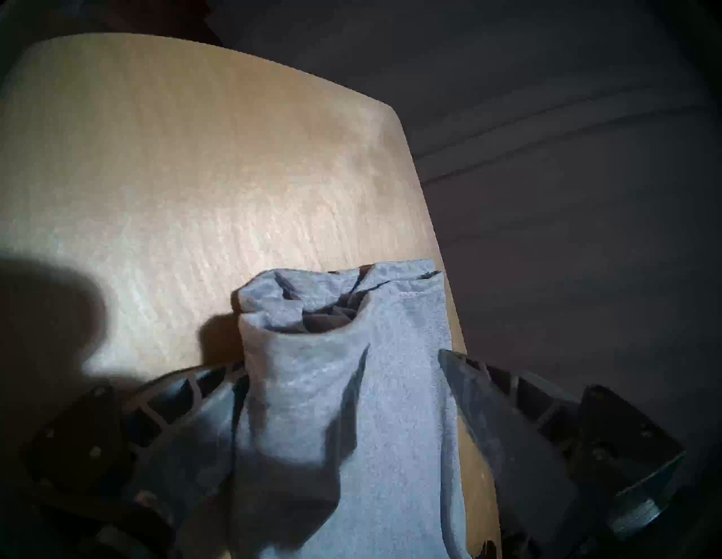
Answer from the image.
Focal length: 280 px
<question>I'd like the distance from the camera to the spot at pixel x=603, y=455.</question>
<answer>4.2 centimetres</answer>
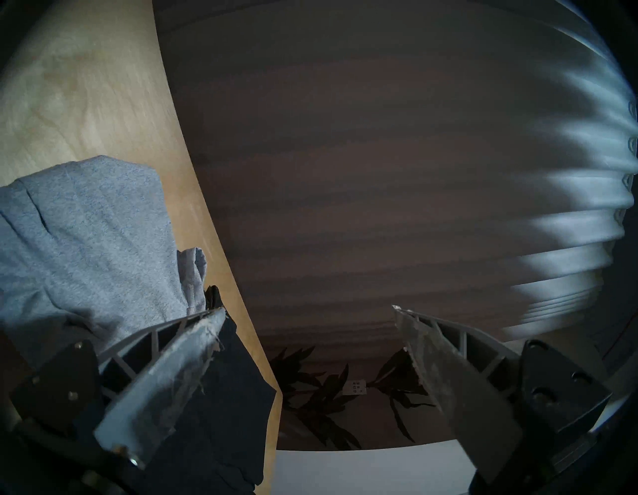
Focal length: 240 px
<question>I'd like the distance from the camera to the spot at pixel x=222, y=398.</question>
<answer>37.1 centimetres</answer>
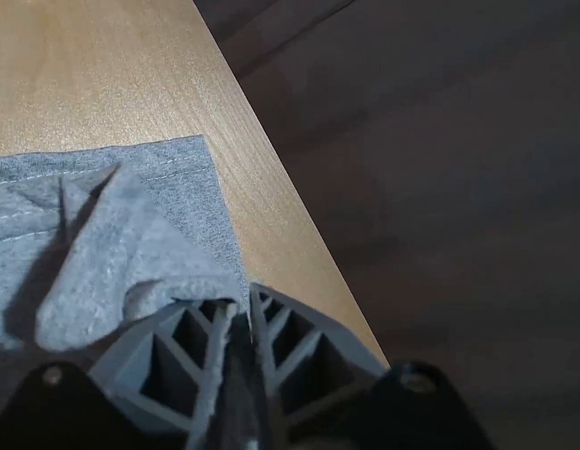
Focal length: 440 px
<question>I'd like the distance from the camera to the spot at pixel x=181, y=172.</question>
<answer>20.7 centimetres</answer>
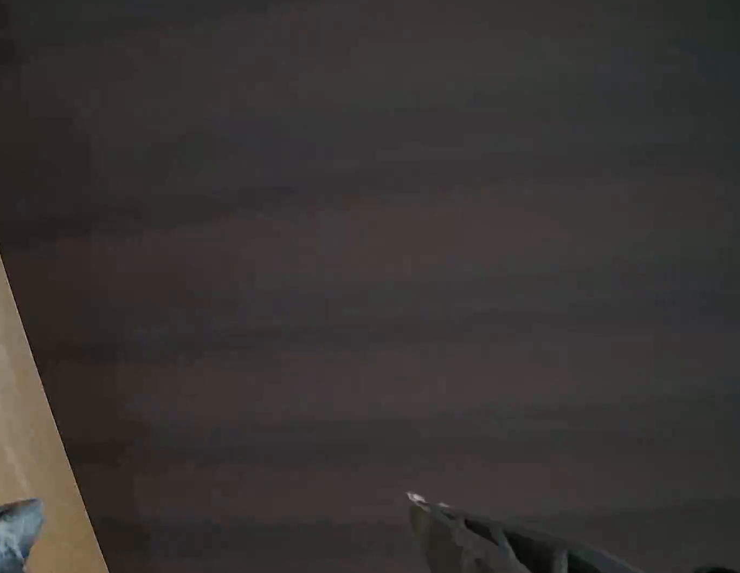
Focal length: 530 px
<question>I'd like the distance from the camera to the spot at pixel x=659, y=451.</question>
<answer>90.4 centimetres</answer>
